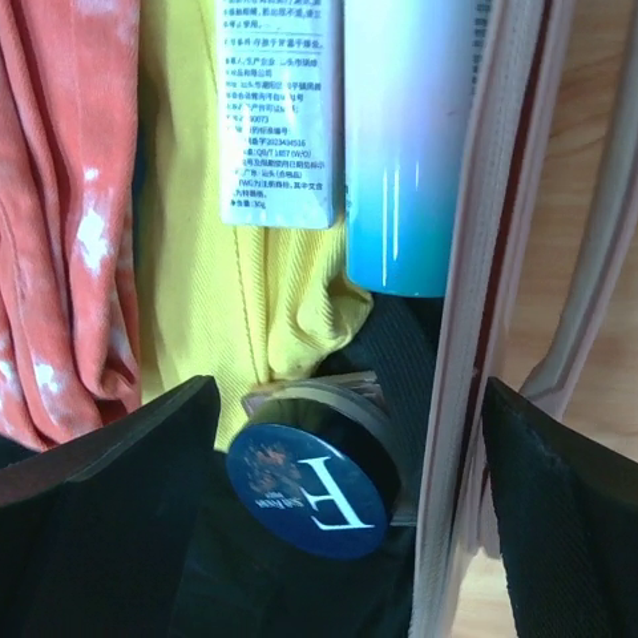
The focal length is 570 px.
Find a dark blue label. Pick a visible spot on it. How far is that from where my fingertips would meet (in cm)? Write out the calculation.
Where the fingertips would meet: at (342, 391), depth ~ 14.9 cm
Dark blue label: at (306, 491), depth ~ 19.2 cm
Forward = object depth - fingertip depth = 19.2 - 14.9 = 4.3 cm
Right of the fingertips ~ -1.4 cm
Down from the fingertips ~ 4.0 cm
Distance = sqrt(forward**2 + right**2 + down**2) = sqrt(4.3**2 + (-1.4)**2 + 4.0**2) = 6.0 cm
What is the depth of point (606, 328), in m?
0.211
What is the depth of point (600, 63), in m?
0.189
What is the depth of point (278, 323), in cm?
20.7
